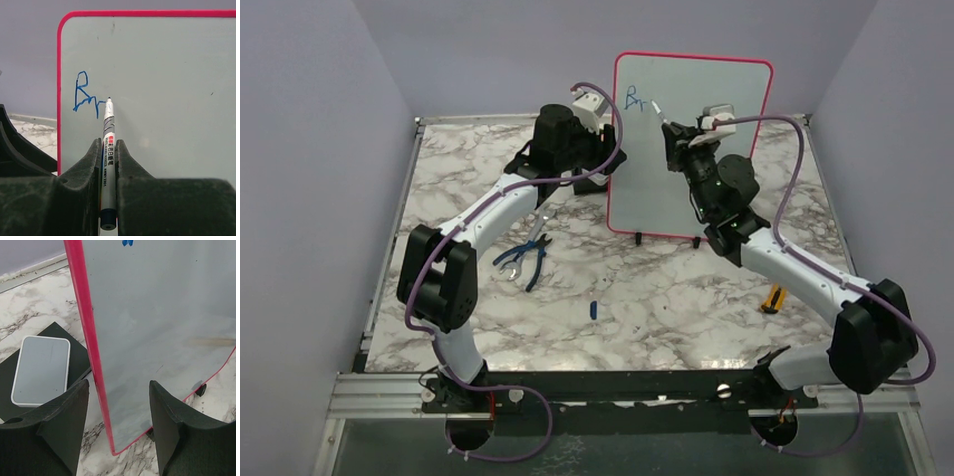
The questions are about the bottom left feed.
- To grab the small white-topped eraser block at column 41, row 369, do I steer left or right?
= left
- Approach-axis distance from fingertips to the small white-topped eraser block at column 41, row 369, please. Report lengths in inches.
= 3.3
